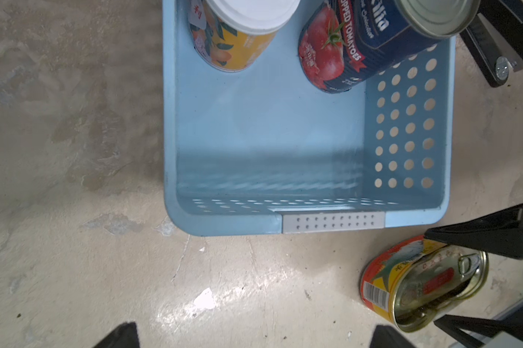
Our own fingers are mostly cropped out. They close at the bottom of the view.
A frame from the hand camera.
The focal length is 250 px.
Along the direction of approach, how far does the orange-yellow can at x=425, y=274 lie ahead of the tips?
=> about 13.5 centimetres
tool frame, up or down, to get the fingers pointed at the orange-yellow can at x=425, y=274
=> down
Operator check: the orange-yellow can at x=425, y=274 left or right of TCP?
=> right
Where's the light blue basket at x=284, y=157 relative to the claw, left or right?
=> right
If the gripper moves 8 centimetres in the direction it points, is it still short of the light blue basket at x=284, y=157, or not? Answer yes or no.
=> yes
